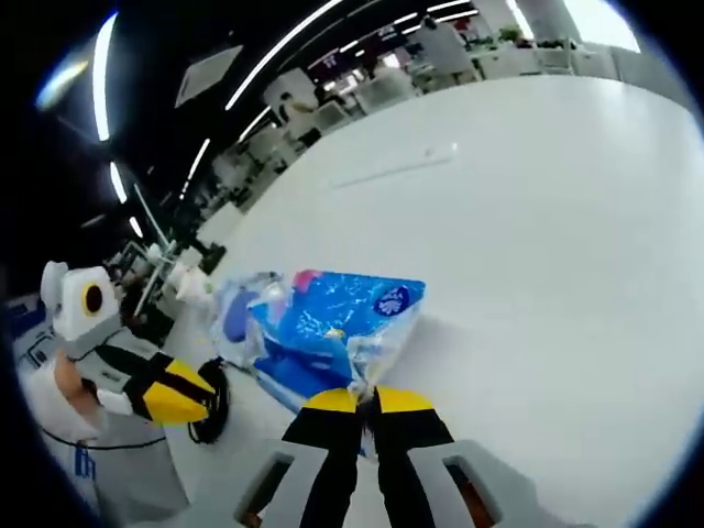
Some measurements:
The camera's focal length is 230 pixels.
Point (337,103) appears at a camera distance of 218cm.
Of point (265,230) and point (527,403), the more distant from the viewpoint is point (265,230).
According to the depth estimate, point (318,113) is 233cm from the camera.
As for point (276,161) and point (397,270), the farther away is point (276,161).
